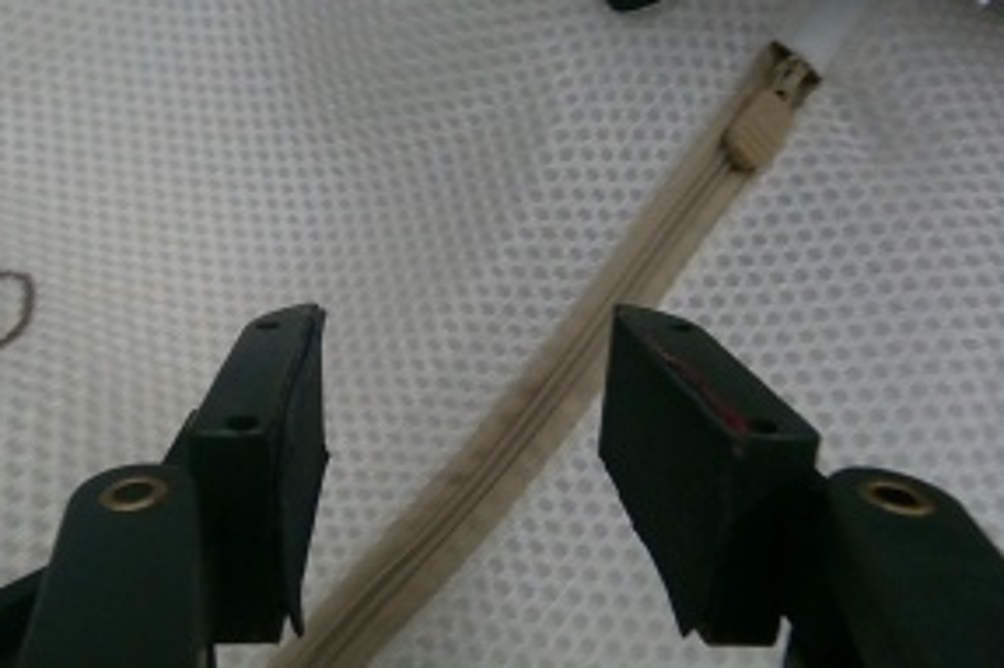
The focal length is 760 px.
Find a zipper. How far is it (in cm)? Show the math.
Position in the image: (400, 575)
Endpoints: (504, 392), (561, 438)
Apparent span = sqrt((561 - 504)^2 + (438 - 392)^2) = 73 px
Real span: about 1.4 cm
Depth = focal length * real span / apparent span = 760 * 1.4 / 73 = 14.6 cm
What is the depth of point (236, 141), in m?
0.187
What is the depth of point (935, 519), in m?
0.066
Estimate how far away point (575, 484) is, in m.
0.145
